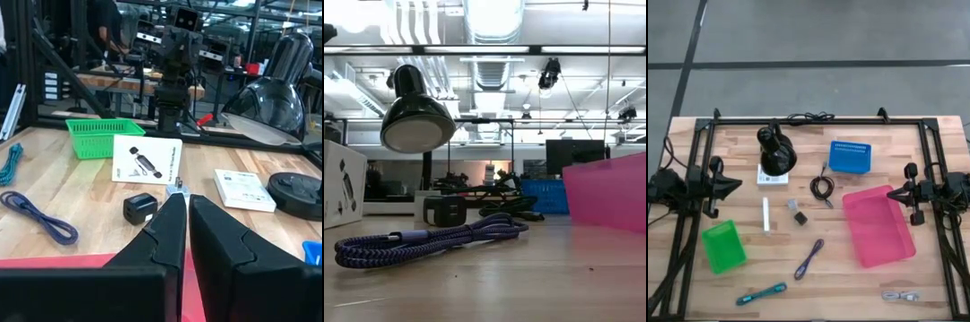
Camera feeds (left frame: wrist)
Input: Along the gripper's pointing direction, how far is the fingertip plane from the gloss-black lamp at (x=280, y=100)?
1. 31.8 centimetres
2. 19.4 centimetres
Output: 1
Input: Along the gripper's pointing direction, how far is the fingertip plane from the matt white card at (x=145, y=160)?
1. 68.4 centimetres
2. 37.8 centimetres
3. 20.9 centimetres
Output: 2
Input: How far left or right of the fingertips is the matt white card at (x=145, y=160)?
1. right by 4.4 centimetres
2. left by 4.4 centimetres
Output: 2
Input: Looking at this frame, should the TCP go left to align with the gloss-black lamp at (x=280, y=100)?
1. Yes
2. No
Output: 2
